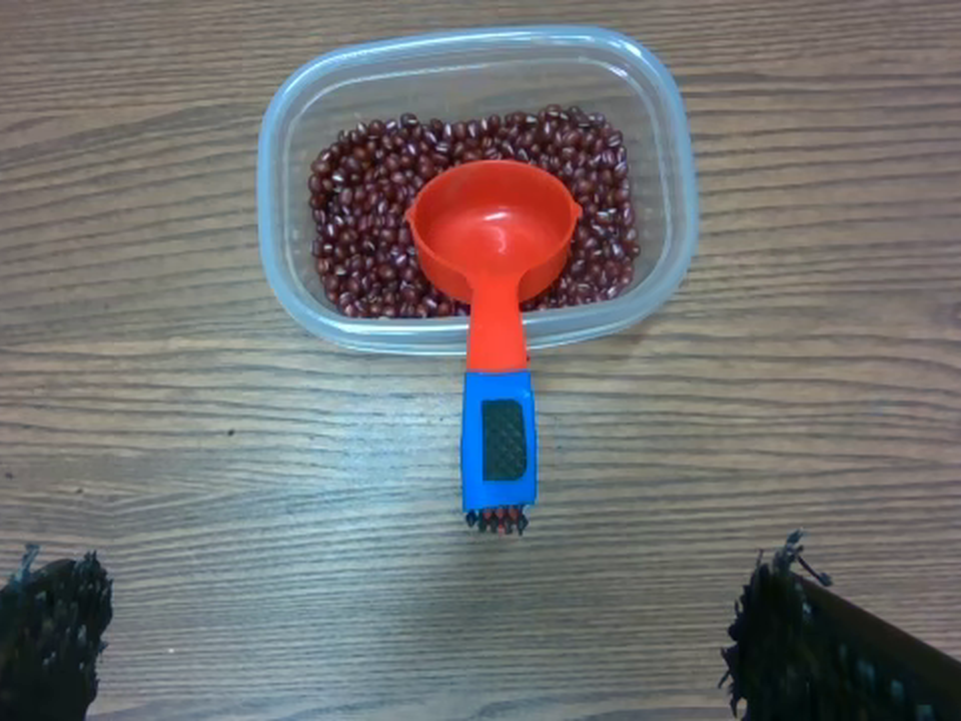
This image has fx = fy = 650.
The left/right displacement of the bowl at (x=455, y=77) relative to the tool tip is 9 millimeters to the right.
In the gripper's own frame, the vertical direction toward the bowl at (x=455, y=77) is up.
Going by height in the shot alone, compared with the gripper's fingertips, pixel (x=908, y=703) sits lower.
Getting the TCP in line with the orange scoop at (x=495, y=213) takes 27 millimeters to the right and 11 millimeters up.
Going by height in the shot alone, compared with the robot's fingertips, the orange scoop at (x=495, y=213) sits higher.
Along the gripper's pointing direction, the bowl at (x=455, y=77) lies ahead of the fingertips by 207 millimeters.
